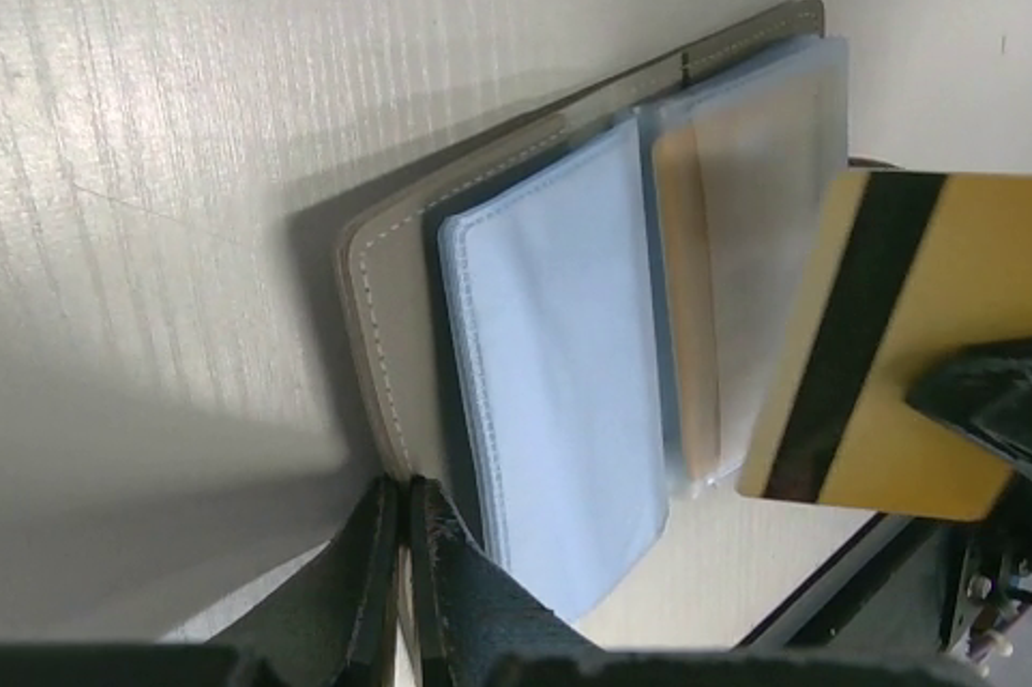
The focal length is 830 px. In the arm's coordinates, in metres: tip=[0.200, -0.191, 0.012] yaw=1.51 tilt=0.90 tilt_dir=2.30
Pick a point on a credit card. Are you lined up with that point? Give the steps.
Credit card: at (872, 344)
Going straight down, the gripper lands at: (383, 488)
Gap right in the image ~ 0.091 m
Gap up in the image ~ 0.022 m
Image right, in the arm's axes = (cos(yaw), sin(yaw)) = (cos(1.51), sin(1.51)) = (0.061, 0.998)
Image up, in the arm's axes = (-sin(yaw), cos(yaw)) = (-0.998, 0.061)
Move = gap right * image right + gap up * image up = 0.091 * (0.061, 0.998) + 0.022 * (-0.998, 0.061) = (-0.016, 0.092) m
New position = tip + move = (0.200, -0.191) + (-0.016, 0.092) = (0.184, -0.099) m
Distance to move = sqrt((-0.016)**2 + 0.092**2) = 0.093 m
Lined up (within 0.02 m)? 0.093 >= 0.02, so no
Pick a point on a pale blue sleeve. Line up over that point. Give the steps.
Pale blue sleeve: at (558, 366)
Going straight down, the gripper lands at: (383, 488)
Gap right in the image ~ 0.030 m
Gap up in the image ~ 0.021 m
Image right, in the arm's axes = (cos(yaw), sin(yaw)) = (cos(1.51), sin(1.51)) = (0.061, 0.998)
Image up, in the arm's axes = (-sin(yaw), cos(yaw)) = (-0.998, 0.061)
Move = gap right * image right + gap up * image up = 0.030 * (0.061, 0.998) + 0.021 * (-0.998, 0.061) = (-0.019, 0.031) m
New position = tip + move = (0.200, -0.191) + (-0.019, 0.031) = (0.181, -0.160) m
Distance to move = sqrt((-0.019)**2 + 0.031**2) = 0.036 m
Lined up before moving (within 0.02 m)? 0.036 >= 0.02, so no
